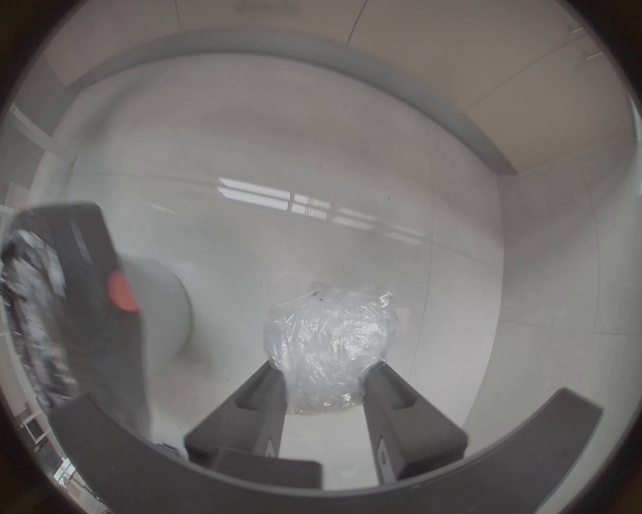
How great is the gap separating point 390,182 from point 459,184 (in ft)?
0.987

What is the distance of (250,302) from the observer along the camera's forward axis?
0.277 metres

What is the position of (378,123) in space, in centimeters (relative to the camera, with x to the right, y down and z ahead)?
(14.9, -34.5, 36.6)

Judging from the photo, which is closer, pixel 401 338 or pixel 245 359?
pixel 245 359

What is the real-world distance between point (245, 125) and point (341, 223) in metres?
0.286

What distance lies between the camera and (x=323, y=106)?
1.087 feet

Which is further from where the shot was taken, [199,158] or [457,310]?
[457,310]

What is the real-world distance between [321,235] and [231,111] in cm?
34.0

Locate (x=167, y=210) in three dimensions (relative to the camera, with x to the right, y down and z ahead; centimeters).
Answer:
(-28.0, -8.6, 24.6)

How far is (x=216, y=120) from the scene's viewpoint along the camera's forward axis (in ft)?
0.888

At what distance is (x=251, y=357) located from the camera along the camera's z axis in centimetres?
26.9

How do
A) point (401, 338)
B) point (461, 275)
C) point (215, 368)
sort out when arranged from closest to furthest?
point (215, 368) < point (401, 338) < point (461, 275)

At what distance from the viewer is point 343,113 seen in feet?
1.125

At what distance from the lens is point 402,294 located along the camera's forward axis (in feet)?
1.152

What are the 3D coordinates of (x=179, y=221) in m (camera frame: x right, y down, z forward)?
(-0.252, -0.065, 0.252)

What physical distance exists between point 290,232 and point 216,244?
131 millimetres

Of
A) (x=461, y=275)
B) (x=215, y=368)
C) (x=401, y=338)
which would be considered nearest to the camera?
(x=215, y=368)

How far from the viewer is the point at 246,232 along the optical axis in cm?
28.2

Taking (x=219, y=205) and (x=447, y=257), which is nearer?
(x=219, y=205)

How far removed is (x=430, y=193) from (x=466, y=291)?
303 millimetres

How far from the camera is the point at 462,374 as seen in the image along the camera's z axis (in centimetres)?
40.7

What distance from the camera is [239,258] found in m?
0.277

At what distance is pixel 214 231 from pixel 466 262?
635 mm
